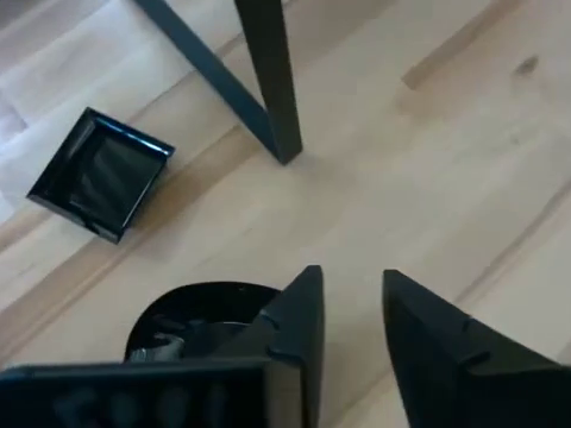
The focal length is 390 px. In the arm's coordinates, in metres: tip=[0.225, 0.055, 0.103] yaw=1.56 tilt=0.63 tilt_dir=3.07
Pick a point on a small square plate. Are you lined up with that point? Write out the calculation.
Small square plate: pixel (93, 186)
Spot straight below the gripper: (333, 305)
Error right in the image ≈ -0.140 m
Error up in the image ≈ 0.068 m
Image right, in the arm's axes = (cos(yaw), sin(yaw)) = (cos(1.56), sin(1.56)) = (0.011, 1.000)
Image up, in the arm's axes = (-sin(yaw), cos(yaw)) = (-1.000, 0.011)
Move = error right × image right + error up × image up = -0.140 × (0.011, 1.000) + 0.068 × (-1.000, 0.011) = (-0.070, -0.139) m
New position = tip + move = (0.225, 0.055) + (-0.070, -0.139) = (0.155, -0.084) m
Length of the move = √((-0.070)² + (-0.139)²) = 0.156 m
Lined up (within 0.02 m)? 0.156 ≥ 0.02, so no
